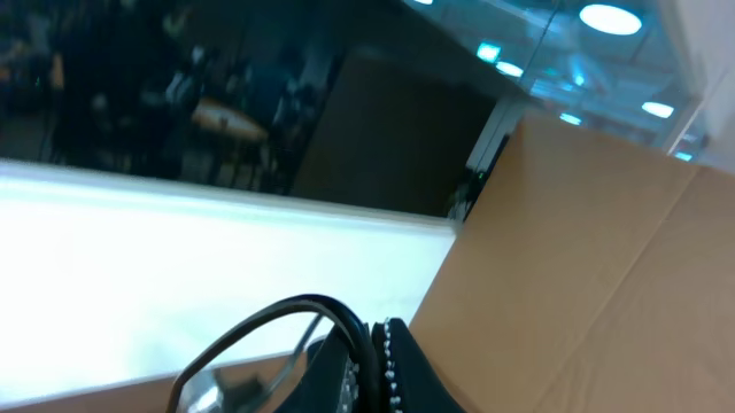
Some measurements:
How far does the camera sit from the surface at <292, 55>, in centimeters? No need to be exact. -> Around 65 cm.
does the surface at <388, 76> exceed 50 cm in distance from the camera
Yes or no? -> Yes.
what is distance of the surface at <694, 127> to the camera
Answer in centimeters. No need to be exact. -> Around 216 cm.
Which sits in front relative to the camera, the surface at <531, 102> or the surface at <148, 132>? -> The surface at <148, 132>.
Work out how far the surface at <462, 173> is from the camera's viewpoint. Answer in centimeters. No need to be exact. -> Around 112 cm.
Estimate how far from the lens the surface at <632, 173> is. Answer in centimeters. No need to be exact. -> Around 83 cm.
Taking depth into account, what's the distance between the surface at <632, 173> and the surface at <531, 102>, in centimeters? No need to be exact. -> Around 45 cm.
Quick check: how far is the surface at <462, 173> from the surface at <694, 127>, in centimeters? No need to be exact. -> Around 195 cm.
